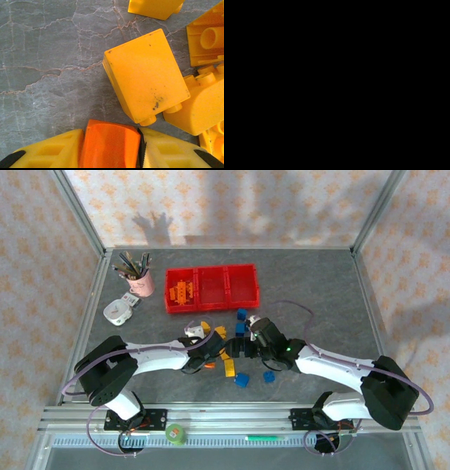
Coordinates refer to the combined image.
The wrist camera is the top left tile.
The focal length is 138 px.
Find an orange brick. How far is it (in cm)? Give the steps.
Position in the image: (110, 136)
Edges: (83, 143), (137, 152)
Size in the image = sqrt((137 - 83)^2 + (152 - 143)^2) = 55 px
True size: about 3.1 cm
Distance = focal length * true size / size in the image = 138 * 3.1 / 55 = 7.8 cm
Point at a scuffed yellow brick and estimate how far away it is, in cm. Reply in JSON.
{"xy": [145, 75], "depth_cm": 6.7}
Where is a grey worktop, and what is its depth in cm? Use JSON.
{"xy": [53, 52], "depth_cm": 9.4}
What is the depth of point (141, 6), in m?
0.089
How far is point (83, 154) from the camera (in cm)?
7.7
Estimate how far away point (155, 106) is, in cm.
6.7
